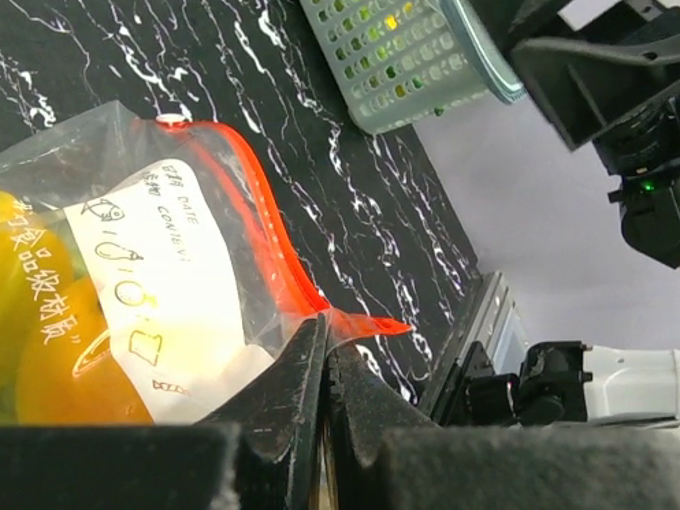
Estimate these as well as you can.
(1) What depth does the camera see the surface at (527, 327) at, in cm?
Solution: Roughly 91.4 cm.
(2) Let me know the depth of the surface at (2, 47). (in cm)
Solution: 31.1 cm, roughly.
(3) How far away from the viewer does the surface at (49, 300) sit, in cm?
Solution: Its depth is about 14.3 cm.
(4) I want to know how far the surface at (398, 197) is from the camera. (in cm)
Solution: Depth: 67.8 cm.
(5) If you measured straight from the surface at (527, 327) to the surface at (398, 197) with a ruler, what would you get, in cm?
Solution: Looks like 39.3 cm.
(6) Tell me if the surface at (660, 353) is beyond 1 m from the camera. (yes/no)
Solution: No
